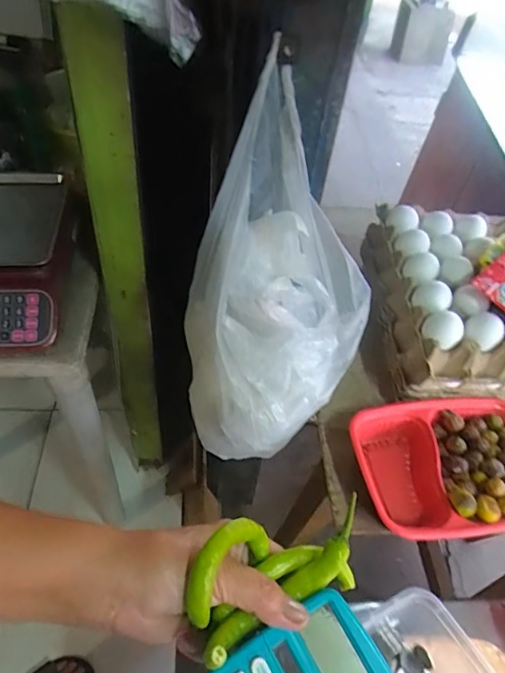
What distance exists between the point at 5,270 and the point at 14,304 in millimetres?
49

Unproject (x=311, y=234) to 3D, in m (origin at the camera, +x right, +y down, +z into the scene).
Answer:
(0.067, -0.116, 0.560)

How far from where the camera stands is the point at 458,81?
60.58 inches

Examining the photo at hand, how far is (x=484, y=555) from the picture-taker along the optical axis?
1.349 m

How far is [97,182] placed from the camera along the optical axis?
0.694m

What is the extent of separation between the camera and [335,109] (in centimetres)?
54.9

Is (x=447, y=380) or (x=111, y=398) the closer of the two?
(x=447, y=380)

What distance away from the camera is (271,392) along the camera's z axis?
1.698ft

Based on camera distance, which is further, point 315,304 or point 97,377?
point 97,377

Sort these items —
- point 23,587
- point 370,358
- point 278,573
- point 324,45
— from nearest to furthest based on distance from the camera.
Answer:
point 23,587 < point 278,573 < point 324,45 < point 370,358

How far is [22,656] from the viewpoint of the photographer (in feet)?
3.391

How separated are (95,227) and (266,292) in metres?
0.412

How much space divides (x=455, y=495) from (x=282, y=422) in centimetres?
18.7

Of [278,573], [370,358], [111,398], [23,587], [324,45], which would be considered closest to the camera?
[23,587]

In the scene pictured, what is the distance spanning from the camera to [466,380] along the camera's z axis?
56.1 cm

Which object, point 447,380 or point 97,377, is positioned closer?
point 447,380

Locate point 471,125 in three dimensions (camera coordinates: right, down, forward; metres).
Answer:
(0.617, -0.594, 1.380)

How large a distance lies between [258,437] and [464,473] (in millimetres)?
225

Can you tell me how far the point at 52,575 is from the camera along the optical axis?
27.7 centimetres

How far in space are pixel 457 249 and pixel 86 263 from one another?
591 millimetres

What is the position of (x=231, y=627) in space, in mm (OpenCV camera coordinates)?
(-13, 175, 294)

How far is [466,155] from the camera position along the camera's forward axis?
54.60 inches

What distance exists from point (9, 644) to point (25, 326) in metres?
0.770
